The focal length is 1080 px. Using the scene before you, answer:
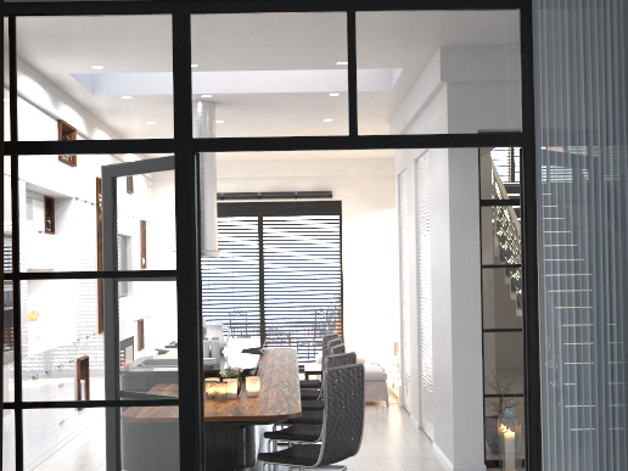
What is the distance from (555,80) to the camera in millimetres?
4105

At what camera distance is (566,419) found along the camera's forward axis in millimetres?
4041

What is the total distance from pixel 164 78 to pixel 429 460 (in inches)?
218

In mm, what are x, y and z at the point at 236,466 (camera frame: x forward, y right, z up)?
(8014, -578, -1728)

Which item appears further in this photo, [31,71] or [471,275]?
[471,275]

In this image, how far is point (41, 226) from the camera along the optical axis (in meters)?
4.29

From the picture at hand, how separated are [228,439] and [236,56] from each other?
4.32 m

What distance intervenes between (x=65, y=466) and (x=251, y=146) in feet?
4.83

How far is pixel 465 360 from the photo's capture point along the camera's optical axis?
8.48 metres

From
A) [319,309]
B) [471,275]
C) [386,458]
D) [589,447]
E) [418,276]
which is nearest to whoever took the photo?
[589,447]

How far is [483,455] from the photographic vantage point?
8463mm

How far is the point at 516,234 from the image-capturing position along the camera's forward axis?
8715 millimetres

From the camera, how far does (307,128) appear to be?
4.33 m

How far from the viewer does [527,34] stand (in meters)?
4.34

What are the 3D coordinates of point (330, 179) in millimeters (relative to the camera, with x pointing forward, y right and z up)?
(16898, 256, 873)

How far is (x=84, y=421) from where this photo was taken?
14.0ft

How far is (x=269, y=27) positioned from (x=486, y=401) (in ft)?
16.7

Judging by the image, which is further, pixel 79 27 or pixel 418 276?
pixel 418 276

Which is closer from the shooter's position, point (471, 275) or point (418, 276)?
point (471, 275)

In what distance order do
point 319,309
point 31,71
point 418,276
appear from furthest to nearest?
point 319,309, point 418,276, point 31,71

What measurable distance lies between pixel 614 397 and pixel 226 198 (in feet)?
42.9

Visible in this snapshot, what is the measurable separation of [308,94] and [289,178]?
1257cm

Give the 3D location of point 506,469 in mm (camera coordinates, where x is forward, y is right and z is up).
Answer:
(8452, 1516, -1837)
